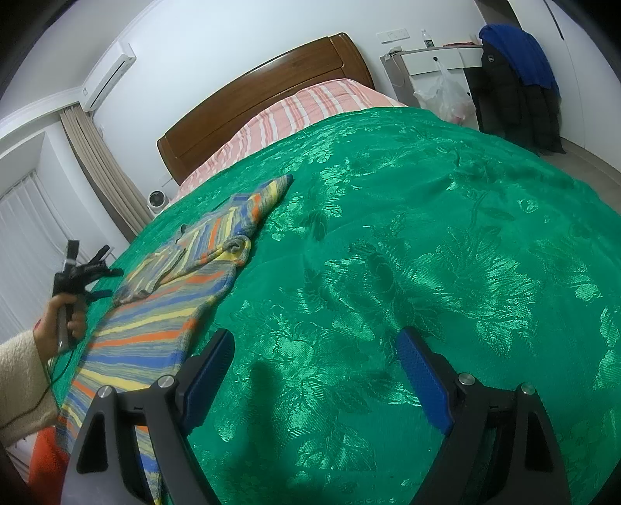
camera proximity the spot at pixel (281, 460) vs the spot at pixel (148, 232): The spot at pixel (281, 460)
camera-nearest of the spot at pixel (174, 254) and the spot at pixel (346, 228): The spot at pixel (346, 228)
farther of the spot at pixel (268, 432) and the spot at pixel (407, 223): The spot at pixel (407, 223)
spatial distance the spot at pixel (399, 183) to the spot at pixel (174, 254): 37.5 cm
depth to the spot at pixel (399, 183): 21.4 cm
